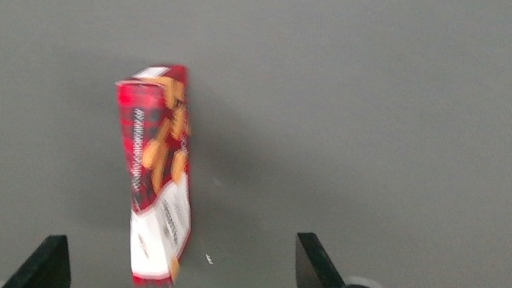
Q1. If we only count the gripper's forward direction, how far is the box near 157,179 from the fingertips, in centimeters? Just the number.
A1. 22.2

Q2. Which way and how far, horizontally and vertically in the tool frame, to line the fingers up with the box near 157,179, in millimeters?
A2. left by 38, down by 52

